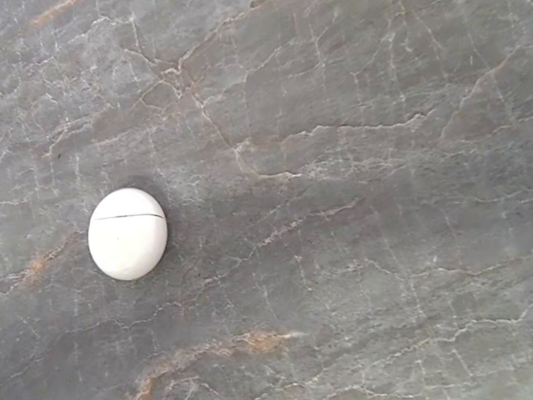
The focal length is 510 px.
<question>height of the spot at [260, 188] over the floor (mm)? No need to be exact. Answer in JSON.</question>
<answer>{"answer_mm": 0}</answer>
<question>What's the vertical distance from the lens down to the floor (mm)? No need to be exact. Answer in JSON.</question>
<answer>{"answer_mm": 258}</answer>
